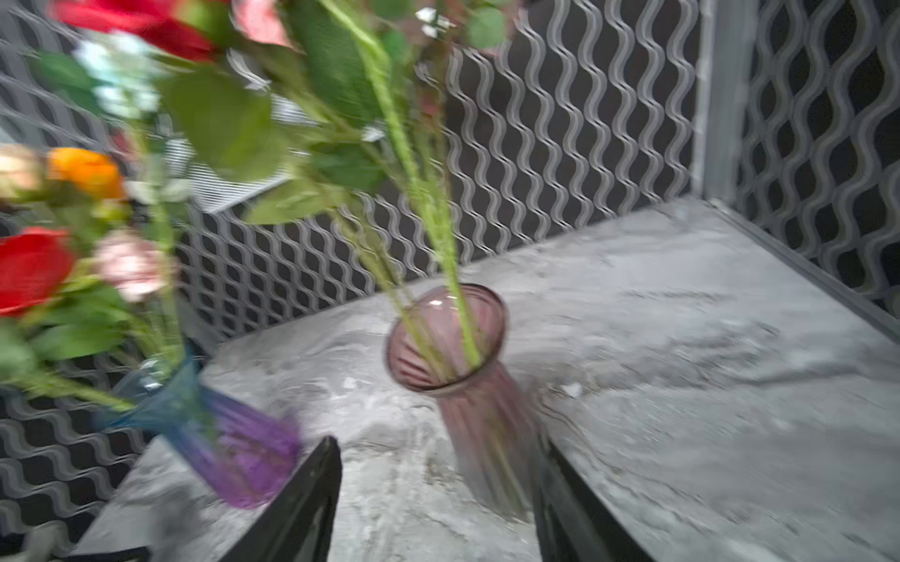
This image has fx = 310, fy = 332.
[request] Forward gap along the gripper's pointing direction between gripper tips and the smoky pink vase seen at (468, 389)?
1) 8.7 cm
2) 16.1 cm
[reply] 1)
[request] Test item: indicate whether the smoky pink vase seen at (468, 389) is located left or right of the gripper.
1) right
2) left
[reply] 1)
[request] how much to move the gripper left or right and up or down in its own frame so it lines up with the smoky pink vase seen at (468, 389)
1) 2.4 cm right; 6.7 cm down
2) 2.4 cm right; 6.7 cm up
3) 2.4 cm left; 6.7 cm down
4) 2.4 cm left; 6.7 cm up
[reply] 1)
